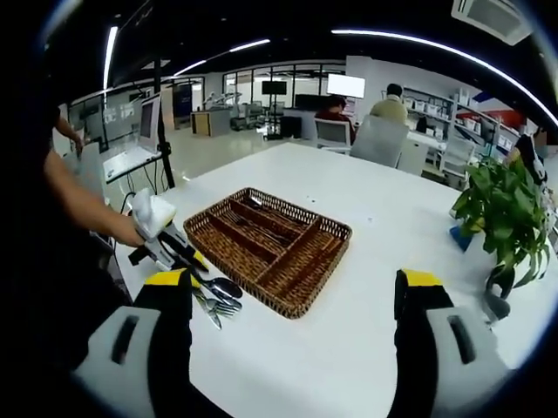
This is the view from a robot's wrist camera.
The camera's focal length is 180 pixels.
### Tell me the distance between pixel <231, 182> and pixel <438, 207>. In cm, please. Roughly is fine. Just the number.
99

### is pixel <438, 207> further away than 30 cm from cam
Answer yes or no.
Yes.

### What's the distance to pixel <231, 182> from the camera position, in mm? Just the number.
768

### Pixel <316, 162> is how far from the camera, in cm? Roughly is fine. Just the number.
101

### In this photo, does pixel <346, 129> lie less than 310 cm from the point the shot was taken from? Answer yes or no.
Yes.

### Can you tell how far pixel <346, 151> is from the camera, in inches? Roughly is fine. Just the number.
60

